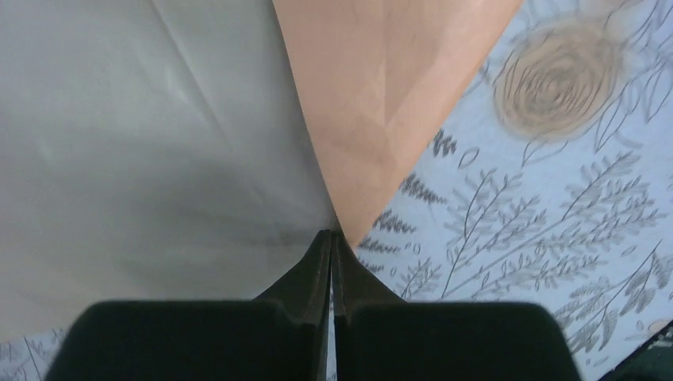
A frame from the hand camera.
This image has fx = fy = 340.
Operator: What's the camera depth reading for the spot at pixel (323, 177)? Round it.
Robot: 5 inches
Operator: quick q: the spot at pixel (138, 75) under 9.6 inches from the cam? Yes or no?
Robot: Yes
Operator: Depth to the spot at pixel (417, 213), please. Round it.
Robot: 6 inches
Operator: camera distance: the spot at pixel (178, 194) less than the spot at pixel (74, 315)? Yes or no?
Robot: Yes
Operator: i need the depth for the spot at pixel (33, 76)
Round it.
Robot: 5 inches
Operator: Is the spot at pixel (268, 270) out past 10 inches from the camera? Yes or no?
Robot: No
